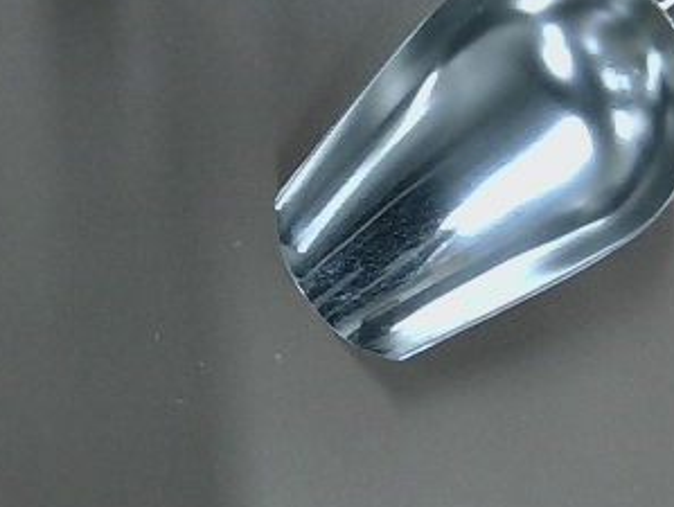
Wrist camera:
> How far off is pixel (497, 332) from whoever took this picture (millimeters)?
Pixel (497, 332) is at a depth of 368 mm.
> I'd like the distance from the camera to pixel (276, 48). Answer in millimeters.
The scene depth at pixel (276, 48) is 378 mm.
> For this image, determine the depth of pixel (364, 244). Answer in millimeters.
In this image, the depth of pixel (364, 244) is roughly 354 mm.
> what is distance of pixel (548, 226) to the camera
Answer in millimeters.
In this image, the depth of pixel (548, 226) is roughly 346 mm.
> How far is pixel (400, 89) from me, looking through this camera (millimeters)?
Seen from the camera, pixel (400, 89) lies at a depth of 347 mm.
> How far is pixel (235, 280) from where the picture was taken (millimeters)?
The camera is separated from pixel (235, 280) by 372 mm.
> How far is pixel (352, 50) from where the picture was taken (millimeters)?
From the lens, pixel (352, 50) is about 377 mm away.
